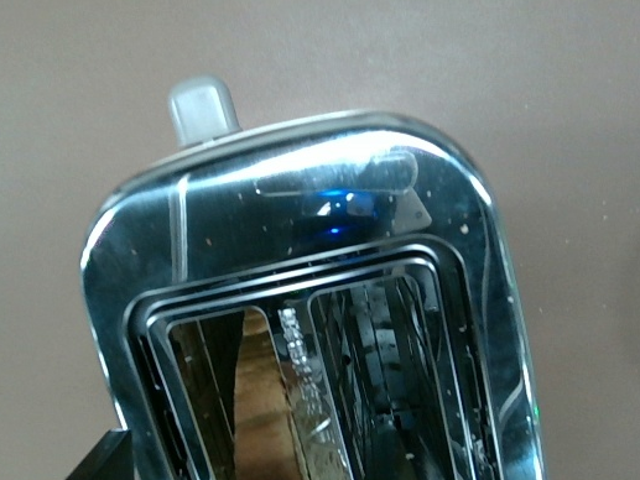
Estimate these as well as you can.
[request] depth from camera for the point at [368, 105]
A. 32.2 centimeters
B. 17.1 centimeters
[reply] A
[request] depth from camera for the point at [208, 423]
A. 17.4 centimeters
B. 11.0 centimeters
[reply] A
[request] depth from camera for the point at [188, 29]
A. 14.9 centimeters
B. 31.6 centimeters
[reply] B
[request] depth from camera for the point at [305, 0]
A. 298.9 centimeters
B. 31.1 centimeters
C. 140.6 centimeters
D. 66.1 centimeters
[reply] B
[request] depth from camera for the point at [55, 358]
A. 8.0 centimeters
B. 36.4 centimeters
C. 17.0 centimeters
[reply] B
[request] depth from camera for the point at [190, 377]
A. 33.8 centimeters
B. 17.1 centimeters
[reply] B
